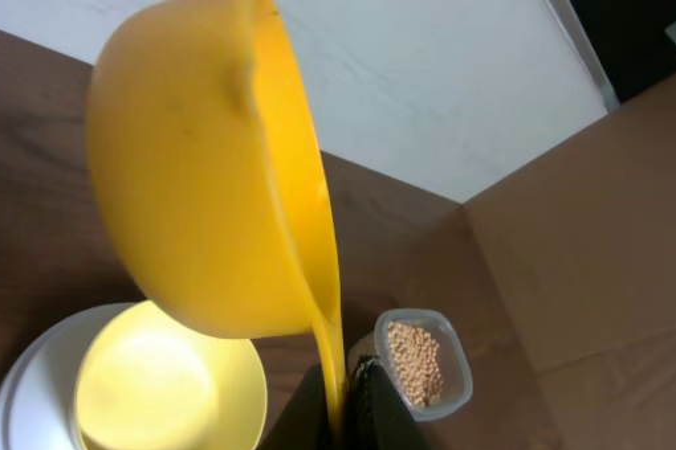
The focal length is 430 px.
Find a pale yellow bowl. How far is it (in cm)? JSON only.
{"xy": [170, 388], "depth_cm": 29.1}
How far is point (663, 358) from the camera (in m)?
0.736
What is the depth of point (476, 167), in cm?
90.9
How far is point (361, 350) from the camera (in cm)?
47.6
